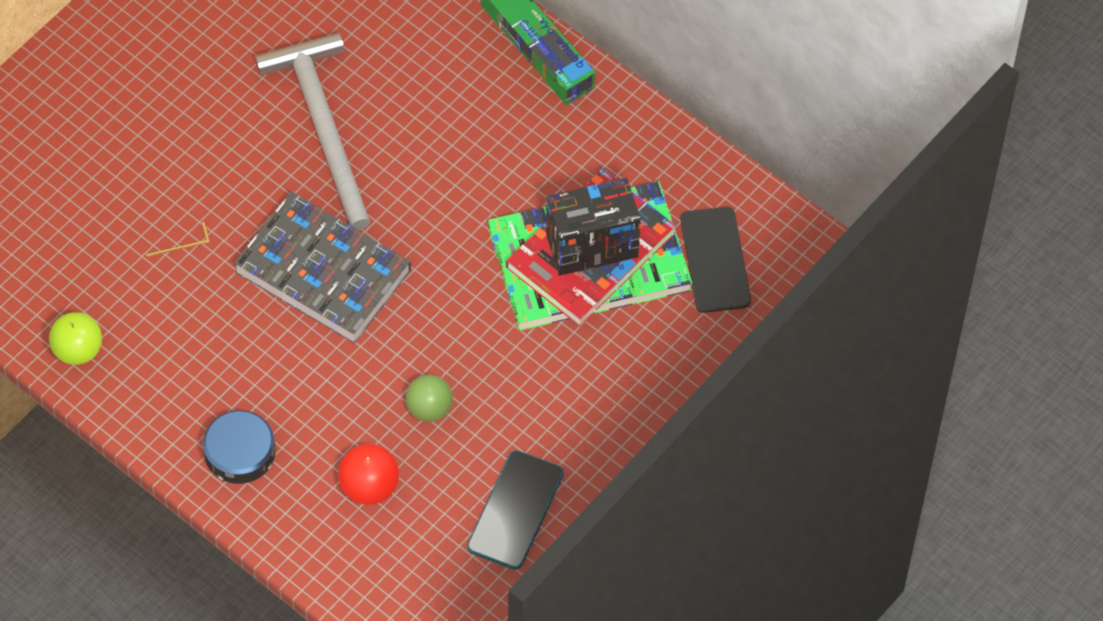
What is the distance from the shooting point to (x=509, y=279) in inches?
186.21

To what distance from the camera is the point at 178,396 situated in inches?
183.83

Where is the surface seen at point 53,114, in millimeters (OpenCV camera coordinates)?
(-624, -246, 4856)

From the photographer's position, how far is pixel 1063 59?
5915mm

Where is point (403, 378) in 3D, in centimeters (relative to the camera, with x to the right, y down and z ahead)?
(-17.9, 8.2, 468.5)

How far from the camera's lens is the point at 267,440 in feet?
15.103

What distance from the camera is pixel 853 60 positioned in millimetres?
4892

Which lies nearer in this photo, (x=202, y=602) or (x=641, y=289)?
(x=641, y=289)

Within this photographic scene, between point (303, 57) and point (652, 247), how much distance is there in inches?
20.34

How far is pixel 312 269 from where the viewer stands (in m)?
4.727

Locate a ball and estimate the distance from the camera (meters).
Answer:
(429,398), 4.612 meters

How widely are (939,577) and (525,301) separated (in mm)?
1052

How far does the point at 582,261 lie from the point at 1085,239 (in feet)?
4.304

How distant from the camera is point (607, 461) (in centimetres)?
463.5

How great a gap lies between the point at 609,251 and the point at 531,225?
12.6 centimetres

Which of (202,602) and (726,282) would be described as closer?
(726,282)

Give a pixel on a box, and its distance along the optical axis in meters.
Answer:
(593, 226), 4.635 meters

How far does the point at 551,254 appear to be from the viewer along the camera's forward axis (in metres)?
4.725
